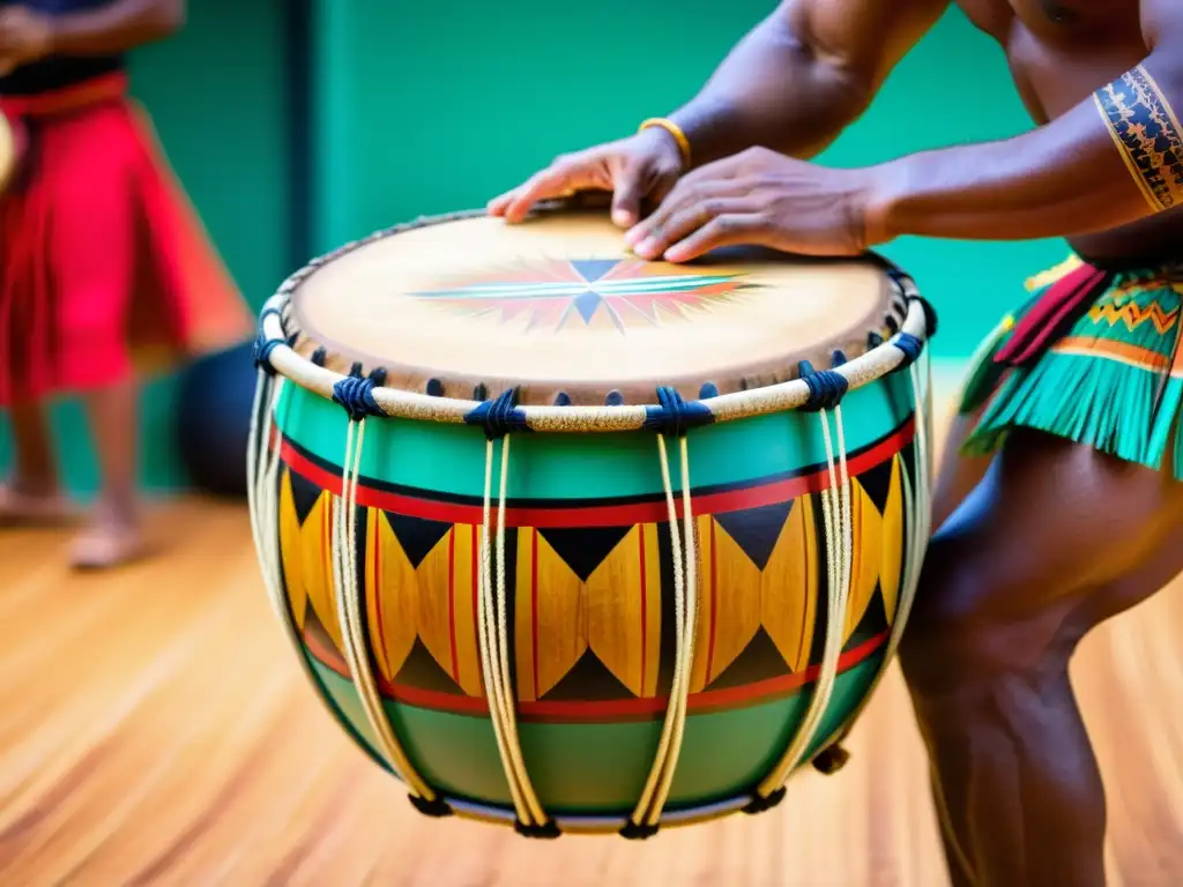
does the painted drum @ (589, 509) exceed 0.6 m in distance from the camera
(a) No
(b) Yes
(b) Yes
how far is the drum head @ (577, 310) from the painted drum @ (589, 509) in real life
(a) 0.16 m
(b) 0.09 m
(a) 0.16 m
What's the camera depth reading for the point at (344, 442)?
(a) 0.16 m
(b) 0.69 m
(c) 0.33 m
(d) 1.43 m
(d) 1.43 m
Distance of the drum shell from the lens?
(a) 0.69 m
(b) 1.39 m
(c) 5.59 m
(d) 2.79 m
(b) 1.39 m
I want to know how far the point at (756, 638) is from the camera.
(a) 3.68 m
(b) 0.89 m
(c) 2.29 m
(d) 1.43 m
(d) 1.43 m
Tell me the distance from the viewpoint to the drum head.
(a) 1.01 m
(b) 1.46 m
(b) 1.46 m
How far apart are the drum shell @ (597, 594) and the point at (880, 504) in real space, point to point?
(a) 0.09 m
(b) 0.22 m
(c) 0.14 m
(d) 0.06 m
(b) 0.22 m
